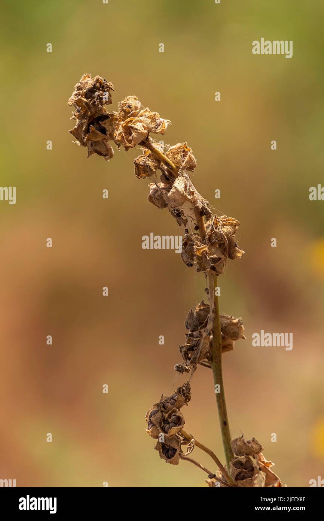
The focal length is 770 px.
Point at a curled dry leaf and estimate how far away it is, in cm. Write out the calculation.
Location: (269, 472)
Edges: (258, 454), (277, 486)
Span in the image = √((277 - 258)² + (486 - 454)²) = 37 px
True span ≈ 1.1 cm
Distance from the camera = focal length · true span / span in the image = 770 · 1.1 / 37 = 22.9 cm
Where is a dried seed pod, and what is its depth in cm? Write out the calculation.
Location: (140, 128)
Edges: (115, 140), (168, 119)
Span in the image = √((168 - 115)² + (140 - 119)²) = 57 px
True span ≈ 1.4 cm
Distance from the camera = focal length · true span / span in the image = 770 · 1.4 / 57 = 18.9 cm
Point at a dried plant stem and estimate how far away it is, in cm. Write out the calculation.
Location: (216, 322)
Edges: (150, 140), (226, 473)
Span in the image = √((226 - 150)² + (473 - 140)²) = 342 px
True span ≈ 9.1 cm
Distance from the camera = focal length · true span / span in the image = 770 · 9.1 / 342 = 20.5 cm
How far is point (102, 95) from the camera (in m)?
0.192
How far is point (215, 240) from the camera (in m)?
0.195
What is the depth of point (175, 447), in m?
0.197
